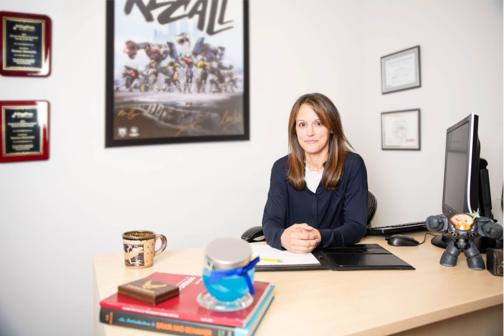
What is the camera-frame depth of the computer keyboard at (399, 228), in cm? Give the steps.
Edges: (366, 232), (425, 225)
Physical span across the line of sight ≈ 28.2 cm
Apparent span = √((425 − 366)² + (232 − 225)²) = 59 px
Focal length ≈ 340 px
Distance from the camera = focal length × physical span ÷ apparent span = 340 × 28.2 ÷ 59 = 162.5 cm
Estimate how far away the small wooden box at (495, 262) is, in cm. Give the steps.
Edges: (495, 248), (495, 275)
Physical span across the line of sight ≈ 8.5 cm
Apparent span = 275 − 248 = 27 px
Distance from the camera = focal length × physical span ÷ apparent span = 340 × 8.5 ÷ 27 = 107.0 cm
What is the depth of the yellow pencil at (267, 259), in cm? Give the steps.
Edges: (256, 258), (282, 261)
Physical span across the line of sight ≈ 9.2 cm
Apparent span = √((282 − 256)² + (261 − 258)²) = 26 px
Distance from the camera = focal length × physical span ÷ apparent span = 340 × 9.2 ÷ 26 = 120.3 cm
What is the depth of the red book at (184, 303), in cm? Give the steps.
Edges: (101, 300), (252, 314)
Physical span across the line of sight ≈ 33.6 cm
Apparent span = √((252 − 101)² + (314 − 300)²) = 152 px
Distance from the camera = focal length × physical span ÷ apparent span = 340 × 33.6 ÷ 152 = 75.2 cm
